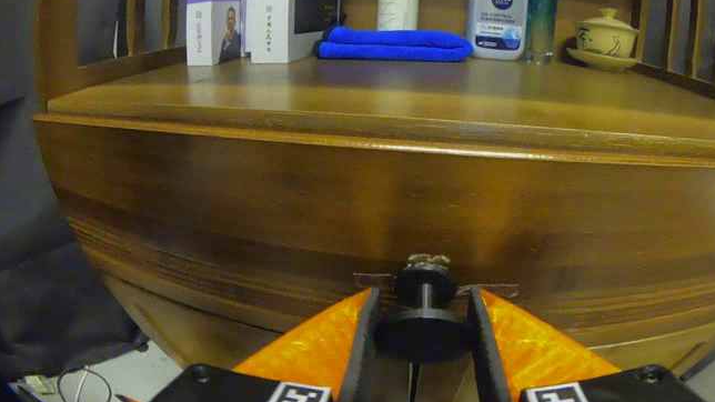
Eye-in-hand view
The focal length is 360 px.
<question>Give a pixel on a saucer, and its distance along the optical axis in cm. Not visible? Then just say "N/A".</question>
<answer>(604, 61), 29.5 cm</answer>
<question>Let me check the distance from the countertop at (435, 98) to the spot at (491, 146). In cm, please. Number only. Not visible? Then just say "N/A".</question>
<answer>4.9</answer>
<question>From where this photo was taken, how far away is the folded blue cloth? In cm, please. Number only. Not visible? Then just say "N/A".</question>
<answer>28.0</answer>
<question>What distance separates the spot at (253, 235) from the camera? In cm, please. Number only.</question>
<answer>16.1</answer>
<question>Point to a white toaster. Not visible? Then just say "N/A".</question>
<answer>N/A</answer>
<question>Can you tell if the spot at (345, 220) is closer to the camera than the teal bottle? Reply YES or NO. Not visible? Then just say "N/A".</question>
<answer>YES</answer>
